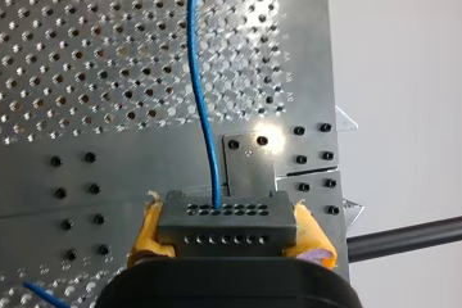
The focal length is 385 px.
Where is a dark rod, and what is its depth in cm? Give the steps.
Pixel: (424, 234)
Edges: (418, 225), (422, 248)
Apparent span = √((422 − 418)² + (248 − 225)²) = 23 px
Real span ≈ 2.8 cm
Depth = focal length × real span ÷ apparent span = 385 × 2.8 ÷ 23 = 46.9 cm
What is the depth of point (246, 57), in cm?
38.8
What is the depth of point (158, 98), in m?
0.38
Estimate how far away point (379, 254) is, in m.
0.47
